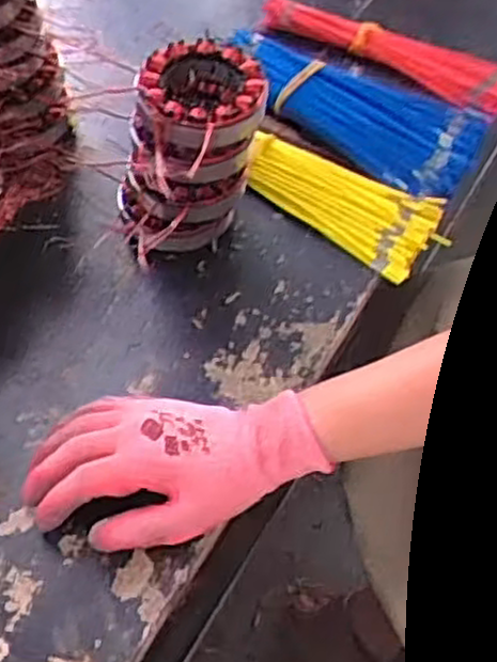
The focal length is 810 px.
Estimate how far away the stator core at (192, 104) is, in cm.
55.9
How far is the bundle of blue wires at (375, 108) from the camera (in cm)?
68.4
